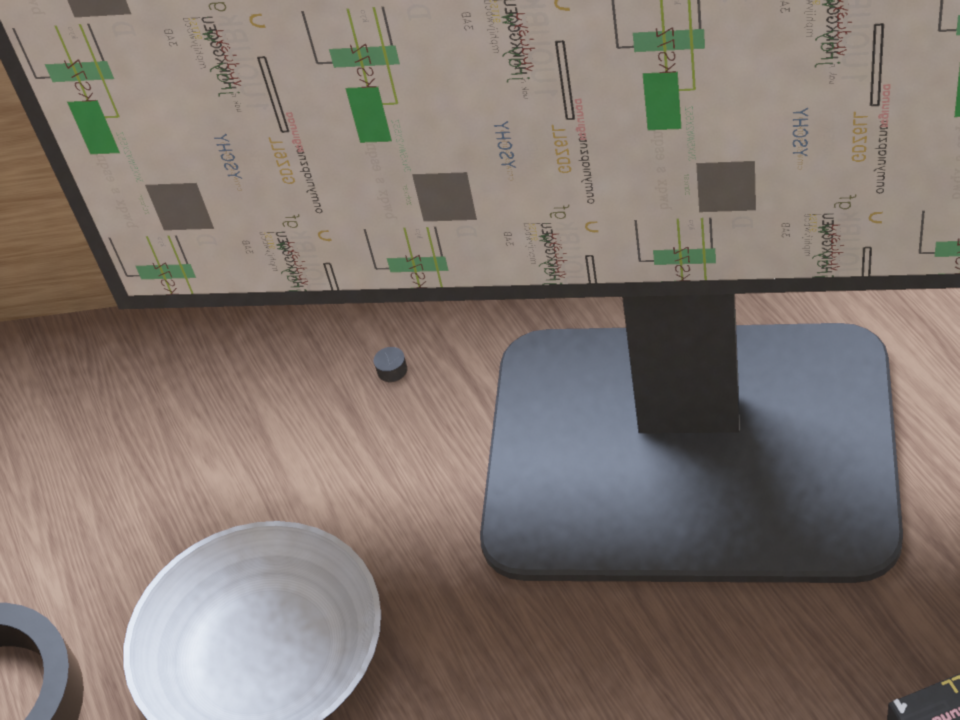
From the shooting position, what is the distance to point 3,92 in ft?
2.91

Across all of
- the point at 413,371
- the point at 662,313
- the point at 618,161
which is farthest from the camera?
the point at 413,371

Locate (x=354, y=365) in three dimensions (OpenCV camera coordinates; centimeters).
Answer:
(-7.5, 0.3, 96.0)

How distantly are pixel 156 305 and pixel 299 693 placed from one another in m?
0.21

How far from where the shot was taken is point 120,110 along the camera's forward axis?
2.367ft

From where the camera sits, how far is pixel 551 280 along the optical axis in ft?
2.56

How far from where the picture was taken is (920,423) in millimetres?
872

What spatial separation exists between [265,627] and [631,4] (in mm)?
387

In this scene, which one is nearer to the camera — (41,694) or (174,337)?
(41,694)

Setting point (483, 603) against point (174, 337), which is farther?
point (174, 337)

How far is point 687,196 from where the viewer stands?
728mm

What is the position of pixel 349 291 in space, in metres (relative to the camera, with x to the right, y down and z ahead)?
(-0.065, -0.034, 0.802)

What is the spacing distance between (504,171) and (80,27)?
0.20 m

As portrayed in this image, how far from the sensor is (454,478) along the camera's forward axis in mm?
895

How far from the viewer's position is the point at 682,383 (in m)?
0.85

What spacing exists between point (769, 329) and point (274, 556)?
1.009 feet

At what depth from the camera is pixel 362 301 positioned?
807mm
